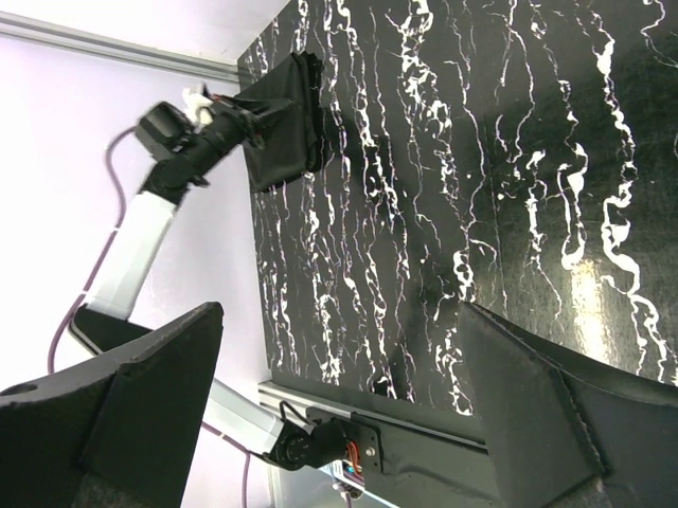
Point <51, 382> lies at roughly 8.1 centimeters from the camera.
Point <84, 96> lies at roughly 78.3 centimeters from the camera.
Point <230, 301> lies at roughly 92.7 centimeters from the camera.
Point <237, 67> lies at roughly 94.1 centimeters from the camera.
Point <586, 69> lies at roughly 38.2 centimeters from the camera.
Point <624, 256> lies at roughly 36.8 centimeters from the camera.
